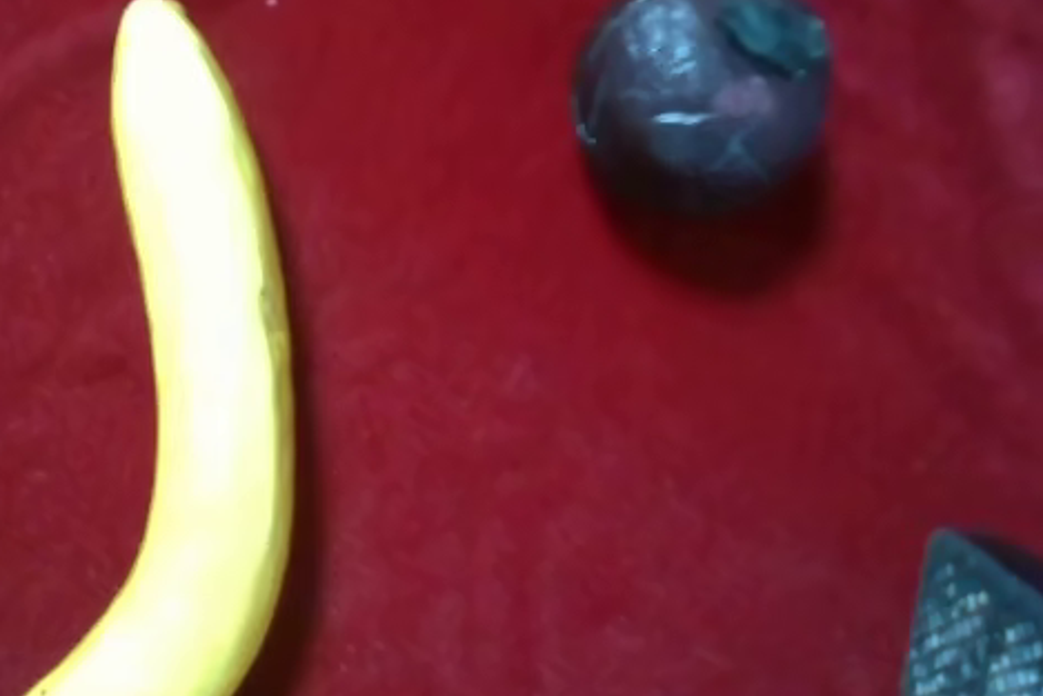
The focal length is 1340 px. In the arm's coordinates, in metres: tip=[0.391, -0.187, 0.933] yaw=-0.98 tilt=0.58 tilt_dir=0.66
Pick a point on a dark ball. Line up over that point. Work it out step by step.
Dark ball: at (703, 74)
Going straight down, the gripper lands at: (393, 586)
Gap right in the image ~ 0.069 m
Gap up in the image ~ 0.112 m
Image right, in the arm's axes = (cos(yaw), sin(yaw)) = (cos(-0.98), sin(-0.98)) = (0.557, -0.830)
Image up, in the arm's axes = (-sin(yaw), cos(yaw)) = (0.830, 0.557)
Move = gap right * image right + gap up * image up = 0.069 * (0.557, -0.830) + 0.112 * (0.830, 0.557) = (0.131, 0.005) m
Target = tip + move = (0.391, -0.187) + (0.131, 0.005) = (0.522, -0.182) m
Length of the move = sqrt(0.131**2 + 0.005**2) = 0.131 m
Lined up already (within 0.02 m)? 0.131 >= 0.02, so no
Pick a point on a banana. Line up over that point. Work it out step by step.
Banana: at (154, 672)
Going straight down, the gripper lands at: (393, 586)
Gap right in the image ~ -0.052 m
Gap up in the image ~ -0.017 m
Image right, in the arm's axes = (cos(yaw), sin(yaw)) = (cos(-0.98), sin(-0.98)) = (0.557, -0.830)
Image up, in the arm's axes = (-sin(yaw), cos(yaw)) = (0.830, 0.557)
Move = gap right * image right + gap up * image up = -0.052 * (0.557, -0.830) + (-0.017) * (0.830, 0.557) = (-0.043, 0.034) m
Target = tip + move = (0.391, -0.187) + (-0.043, 0.034) = (0.348, -0.153) m
Length of the move = sqrt((-0.043)**2 + 0.034**2) = 0.055 m
Lined up already (within 0.02 m)? 0.055 >= 0.02, so no
